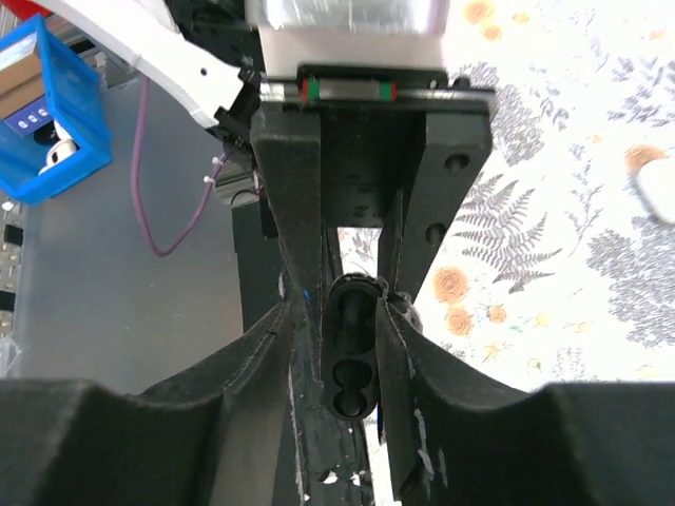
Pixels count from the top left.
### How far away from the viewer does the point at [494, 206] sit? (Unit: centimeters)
45.6 cm

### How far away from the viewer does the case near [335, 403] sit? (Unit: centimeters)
18.3 cm

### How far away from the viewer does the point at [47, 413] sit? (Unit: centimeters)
3.3 cm

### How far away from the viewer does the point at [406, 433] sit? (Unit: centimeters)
8.6 cm

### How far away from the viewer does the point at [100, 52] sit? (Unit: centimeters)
72.3 cm

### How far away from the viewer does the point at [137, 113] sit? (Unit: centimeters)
65.9 cm

